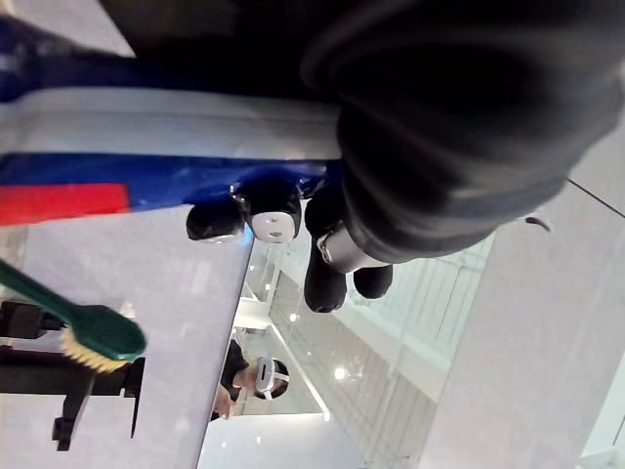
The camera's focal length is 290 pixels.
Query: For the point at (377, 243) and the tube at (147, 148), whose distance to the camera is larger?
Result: the point at (377, 243)
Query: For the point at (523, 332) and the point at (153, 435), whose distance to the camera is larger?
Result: the point at (523, 332)
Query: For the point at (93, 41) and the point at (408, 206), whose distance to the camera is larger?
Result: the point at (93, 41)
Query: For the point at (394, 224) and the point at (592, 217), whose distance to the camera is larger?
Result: the point at (592, 217)
